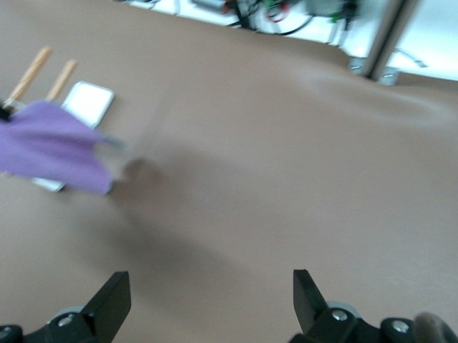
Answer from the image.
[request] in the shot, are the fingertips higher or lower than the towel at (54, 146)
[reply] lower
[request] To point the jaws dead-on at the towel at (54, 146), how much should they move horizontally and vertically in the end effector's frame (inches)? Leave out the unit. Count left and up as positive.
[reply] +9.1, +2.8
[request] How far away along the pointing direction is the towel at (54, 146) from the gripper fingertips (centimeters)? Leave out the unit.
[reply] 22.7
